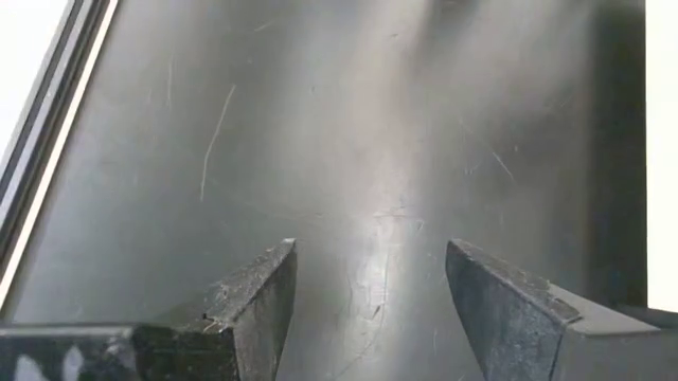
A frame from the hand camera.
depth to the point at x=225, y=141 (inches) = 12
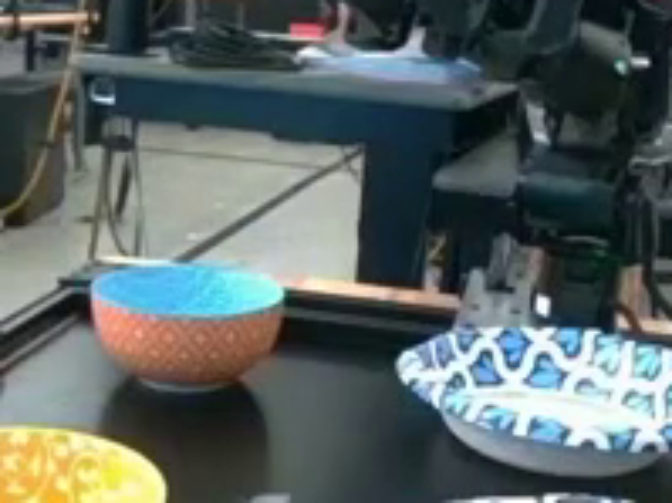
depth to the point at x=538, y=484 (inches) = 22
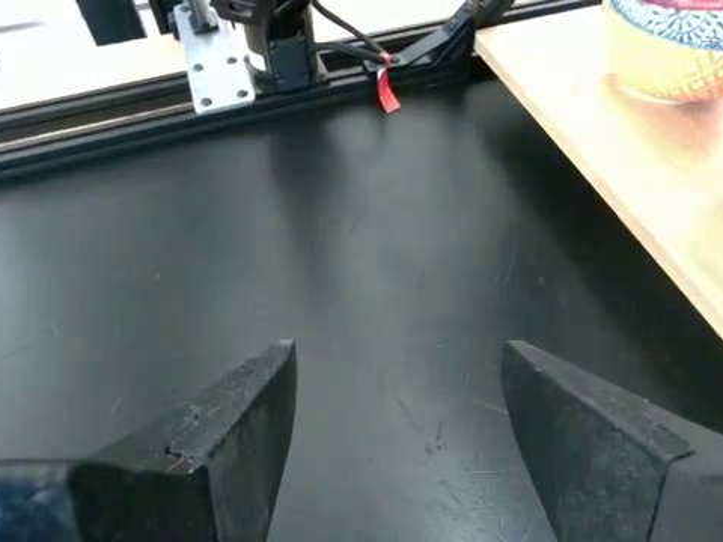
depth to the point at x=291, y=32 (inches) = 15
